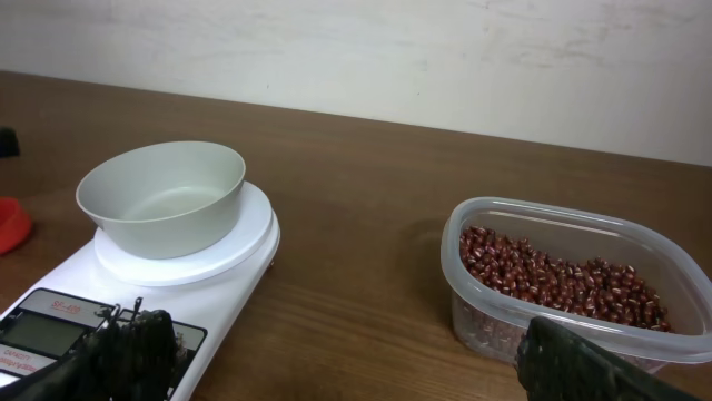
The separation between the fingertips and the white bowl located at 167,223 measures 19 centimeters.
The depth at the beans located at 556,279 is 26 centimeters.
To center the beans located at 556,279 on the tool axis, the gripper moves 14 centimeters right and 9 centimeters down.
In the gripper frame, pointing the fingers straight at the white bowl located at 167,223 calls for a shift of 13 centimeters left and 4 centimeters down.
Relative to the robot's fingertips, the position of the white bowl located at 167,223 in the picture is higher.
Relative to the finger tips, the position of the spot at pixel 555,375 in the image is lower.
